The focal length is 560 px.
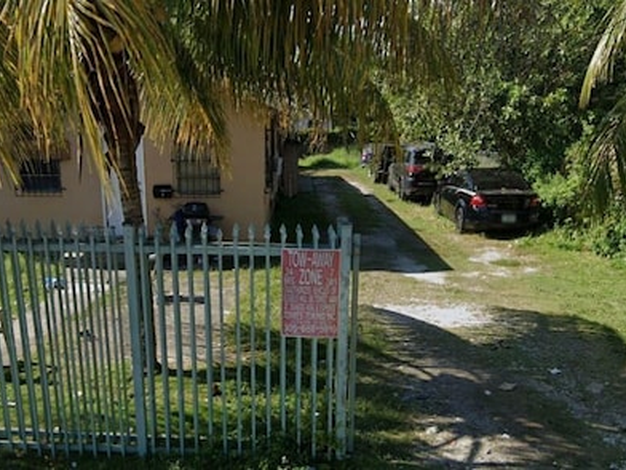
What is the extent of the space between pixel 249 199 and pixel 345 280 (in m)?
7.32

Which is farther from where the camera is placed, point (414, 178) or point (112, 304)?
point (414, 178)

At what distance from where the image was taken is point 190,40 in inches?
163

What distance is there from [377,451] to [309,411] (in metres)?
0.62

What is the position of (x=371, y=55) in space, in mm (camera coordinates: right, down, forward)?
(354, -1119, 3582)

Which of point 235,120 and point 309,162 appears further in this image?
point 309,162

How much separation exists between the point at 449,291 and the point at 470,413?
12.7 ft

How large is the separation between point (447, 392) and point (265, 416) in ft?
6.17

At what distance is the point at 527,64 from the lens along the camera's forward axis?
1287 cm

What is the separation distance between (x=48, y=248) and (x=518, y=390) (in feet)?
13.8

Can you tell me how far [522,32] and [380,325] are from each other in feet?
22.9

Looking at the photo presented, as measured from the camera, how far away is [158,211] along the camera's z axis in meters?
10.7

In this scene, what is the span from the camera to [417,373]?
222 inches

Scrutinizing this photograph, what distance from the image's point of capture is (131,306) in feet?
12.3

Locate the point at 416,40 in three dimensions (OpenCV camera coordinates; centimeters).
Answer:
(68, -130, 390)

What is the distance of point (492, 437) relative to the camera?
14.8 ft

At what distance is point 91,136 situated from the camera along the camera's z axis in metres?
2.44

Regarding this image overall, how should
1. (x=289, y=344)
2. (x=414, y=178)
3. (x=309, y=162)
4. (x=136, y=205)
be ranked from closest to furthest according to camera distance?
1. (x=136, y=205)
2. (x=289, y=344)
3. (x=414, y=178)
4. (x=309, y=162)

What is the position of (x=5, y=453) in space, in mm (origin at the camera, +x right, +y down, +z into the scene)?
(-2225, 1584, 3858)

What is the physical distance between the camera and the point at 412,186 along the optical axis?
56.4 feet

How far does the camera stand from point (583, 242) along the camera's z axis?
11236 millimetres

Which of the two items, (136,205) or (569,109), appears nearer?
(136,205)

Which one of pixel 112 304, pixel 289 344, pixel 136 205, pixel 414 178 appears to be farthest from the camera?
pixel 414 178
